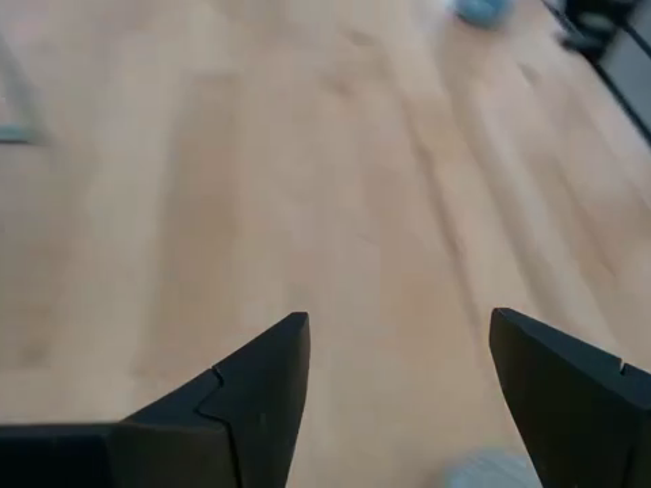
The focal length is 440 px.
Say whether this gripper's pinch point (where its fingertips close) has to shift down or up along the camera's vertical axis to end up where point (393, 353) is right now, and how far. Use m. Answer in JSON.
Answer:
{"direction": "down", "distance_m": 0.042}

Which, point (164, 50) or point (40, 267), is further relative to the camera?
point (164, 50)

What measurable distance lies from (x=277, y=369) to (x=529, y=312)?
0.238 m

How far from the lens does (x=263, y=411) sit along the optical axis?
72 millimetres

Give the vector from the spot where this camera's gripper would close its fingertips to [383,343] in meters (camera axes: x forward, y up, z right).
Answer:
(0.140, -0.037, 0.015)

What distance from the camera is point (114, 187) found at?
29.4 centimetres

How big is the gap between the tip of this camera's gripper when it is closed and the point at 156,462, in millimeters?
74

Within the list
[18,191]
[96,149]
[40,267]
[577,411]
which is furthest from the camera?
[96,149]

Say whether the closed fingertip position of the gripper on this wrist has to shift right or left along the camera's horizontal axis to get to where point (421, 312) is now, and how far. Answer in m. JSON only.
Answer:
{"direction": "right", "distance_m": 0.040}

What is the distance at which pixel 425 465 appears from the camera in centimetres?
21.3

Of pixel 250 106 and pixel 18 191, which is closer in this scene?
pixel 18 191

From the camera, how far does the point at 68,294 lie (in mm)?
248

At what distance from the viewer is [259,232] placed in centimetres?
28.5

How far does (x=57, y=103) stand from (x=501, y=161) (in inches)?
13.45

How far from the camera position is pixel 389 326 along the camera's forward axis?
25.5 centimetres

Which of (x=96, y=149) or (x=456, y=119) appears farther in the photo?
(x=456, y=119)

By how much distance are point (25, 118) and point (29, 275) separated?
13.5cm

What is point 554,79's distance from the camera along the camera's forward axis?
1.432 feet

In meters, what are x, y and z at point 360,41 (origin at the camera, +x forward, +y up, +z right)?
(0.432, 0.200, 0.035)

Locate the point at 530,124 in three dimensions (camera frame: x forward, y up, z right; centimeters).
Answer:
(38.7, 10.9, 18.7)

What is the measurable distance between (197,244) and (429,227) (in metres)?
0.154

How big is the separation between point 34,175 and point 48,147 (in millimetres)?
27

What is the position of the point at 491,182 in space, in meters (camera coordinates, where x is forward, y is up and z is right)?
(0.336, 0.048, 0.131)

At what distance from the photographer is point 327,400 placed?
22.7 centimetres

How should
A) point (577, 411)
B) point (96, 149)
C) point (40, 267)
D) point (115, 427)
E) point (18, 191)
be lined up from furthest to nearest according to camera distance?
point (96, 149)
point (18, 191)
point (40, 267)
point (577, 411)
point (115, 427)

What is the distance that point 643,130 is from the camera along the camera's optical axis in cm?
40.1

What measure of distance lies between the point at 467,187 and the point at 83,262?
10.31 inches
